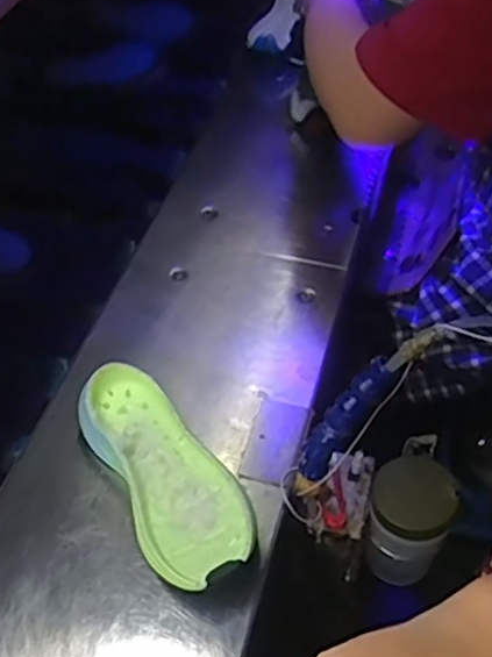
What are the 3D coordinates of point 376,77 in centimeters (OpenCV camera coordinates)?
(11.3, -21.7, 64.2)

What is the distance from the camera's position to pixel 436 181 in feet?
3.51

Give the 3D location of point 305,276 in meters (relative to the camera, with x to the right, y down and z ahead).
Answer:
(0.065, -0.057, 0.796)

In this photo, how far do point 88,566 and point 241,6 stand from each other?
119.8 cm

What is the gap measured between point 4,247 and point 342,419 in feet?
1.60

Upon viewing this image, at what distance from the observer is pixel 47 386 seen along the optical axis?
2.538 feet

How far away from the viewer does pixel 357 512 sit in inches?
25.71

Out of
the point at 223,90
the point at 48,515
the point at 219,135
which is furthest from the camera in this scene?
the point at 223,90

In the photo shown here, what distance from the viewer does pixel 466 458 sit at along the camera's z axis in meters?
1.18

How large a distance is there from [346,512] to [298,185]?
17.08 inches

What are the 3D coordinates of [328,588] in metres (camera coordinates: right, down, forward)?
(0.086, 0.270, 0.740)

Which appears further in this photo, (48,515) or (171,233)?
(171,233)

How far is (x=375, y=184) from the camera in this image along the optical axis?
909 millimetres

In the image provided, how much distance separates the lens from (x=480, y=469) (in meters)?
1.18

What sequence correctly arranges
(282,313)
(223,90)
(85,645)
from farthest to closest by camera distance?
(223,90)
(282,313)
(85,645)

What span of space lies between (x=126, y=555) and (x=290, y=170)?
561mm

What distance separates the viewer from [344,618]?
0.73 meters

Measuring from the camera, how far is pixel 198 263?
80.7cm

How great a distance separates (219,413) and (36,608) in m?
0.23

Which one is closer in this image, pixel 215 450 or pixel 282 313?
pixel 215 450

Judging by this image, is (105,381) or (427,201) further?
(427,201)

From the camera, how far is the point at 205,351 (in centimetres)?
71.8

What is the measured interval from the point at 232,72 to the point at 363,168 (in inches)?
13.90
